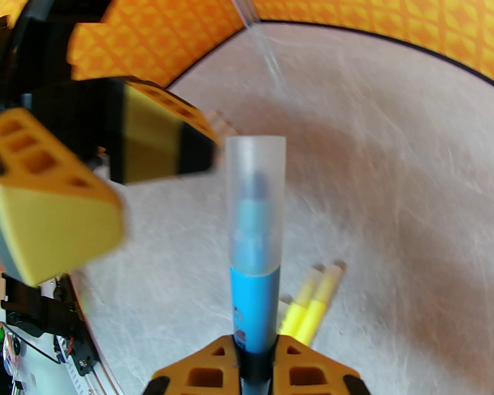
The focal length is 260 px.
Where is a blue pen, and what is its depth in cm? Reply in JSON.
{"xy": [254, 304], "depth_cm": 7.1}
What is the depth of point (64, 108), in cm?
9.2
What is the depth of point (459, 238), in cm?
18.5
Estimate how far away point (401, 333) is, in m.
0.176
